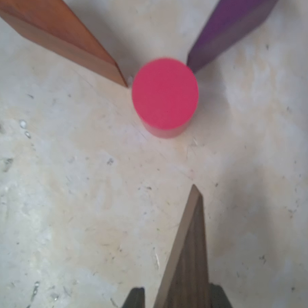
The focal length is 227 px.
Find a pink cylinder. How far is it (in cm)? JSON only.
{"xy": [164, 92], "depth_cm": 10.5}
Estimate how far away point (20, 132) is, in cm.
13.2
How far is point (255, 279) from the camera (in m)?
0.135
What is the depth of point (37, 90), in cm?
13.3
